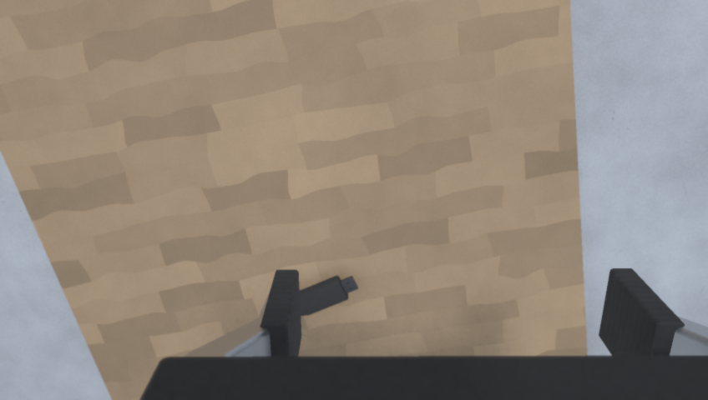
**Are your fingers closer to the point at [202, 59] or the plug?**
The plug

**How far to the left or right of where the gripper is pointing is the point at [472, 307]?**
0.034 m right

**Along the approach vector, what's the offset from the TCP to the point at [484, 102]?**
~0.116 m

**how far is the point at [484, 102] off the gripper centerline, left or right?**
0.031 m right

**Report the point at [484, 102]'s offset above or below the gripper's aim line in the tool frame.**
0.036 m up

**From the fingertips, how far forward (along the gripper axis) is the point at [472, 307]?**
~0.118 m

